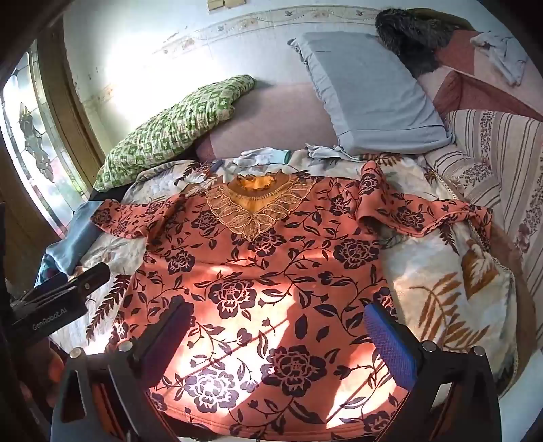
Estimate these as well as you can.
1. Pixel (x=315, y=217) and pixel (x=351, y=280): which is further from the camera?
Pixel (x=315, y=217)
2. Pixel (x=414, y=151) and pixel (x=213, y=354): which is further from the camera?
Pixel (x=414, y=151)
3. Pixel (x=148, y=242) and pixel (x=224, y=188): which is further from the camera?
Pixel (x=224, y=188)
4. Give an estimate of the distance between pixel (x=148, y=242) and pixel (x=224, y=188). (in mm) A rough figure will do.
235mm
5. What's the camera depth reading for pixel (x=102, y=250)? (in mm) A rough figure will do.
470mm
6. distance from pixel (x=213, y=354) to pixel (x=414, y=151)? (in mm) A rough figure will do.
652mm
